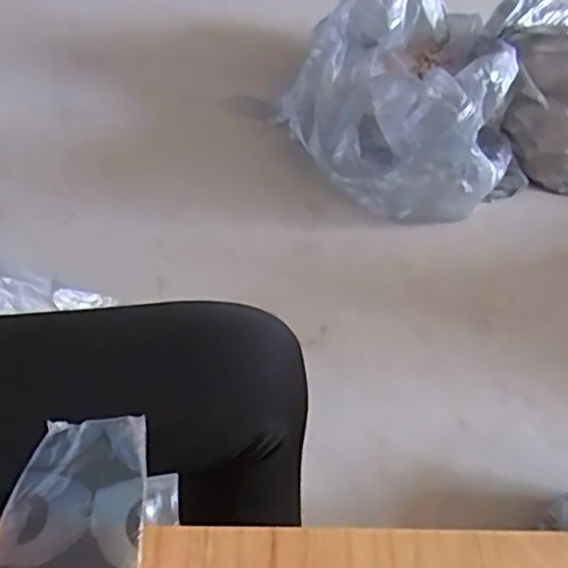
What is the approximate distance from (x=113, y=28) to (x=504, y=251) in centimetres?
124.1

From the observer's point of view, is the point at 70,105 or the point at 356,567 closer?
the point at 356,567

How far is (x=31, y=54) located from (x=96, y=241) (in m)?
0.776

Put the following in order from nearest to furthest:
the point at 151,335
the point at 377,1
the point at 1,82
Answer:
the point at 151,335 → the point at 377,1 → the point at 1,82

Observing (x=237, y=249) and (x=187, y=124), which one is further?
(x=187, y=124)

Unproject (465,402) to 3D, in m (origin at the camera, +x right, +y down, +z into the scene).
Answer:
(0.265, 0.173, 0.942)

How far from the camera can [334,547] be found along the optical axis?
295mm

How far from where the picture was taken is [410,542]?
29.4 centimetres

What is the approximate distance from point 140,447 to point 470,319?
900 millimetres

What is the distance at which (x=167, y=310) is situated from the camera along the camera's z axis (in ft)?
1.425

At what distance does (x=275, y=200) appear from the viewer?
1.173 meters

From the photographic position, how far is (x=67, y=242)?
1.122m

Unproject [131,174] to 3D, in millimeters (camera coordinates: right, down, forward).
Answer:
(-286, -205, 1247)

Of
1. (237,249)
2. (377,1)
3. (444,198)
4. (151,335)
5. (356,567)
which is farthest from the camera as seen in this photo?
(377,1)

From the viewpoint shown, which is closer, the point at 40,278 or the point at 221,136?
the point at 40,278

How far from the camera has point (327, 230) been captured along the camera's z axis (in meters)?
1.135

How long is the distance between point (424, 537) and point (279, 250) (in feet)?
2.640

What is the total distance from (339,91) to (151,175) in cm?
40.7

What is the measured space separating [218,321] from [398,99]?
0.835 meters

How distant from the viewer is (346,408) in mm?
923

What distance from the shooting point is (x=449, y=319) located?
3.618 ft

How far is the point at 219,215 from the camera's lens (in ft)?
3.702

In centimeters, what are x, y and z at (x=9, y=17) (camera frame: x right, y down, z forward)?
(-67.7, -65.4, 166.7)
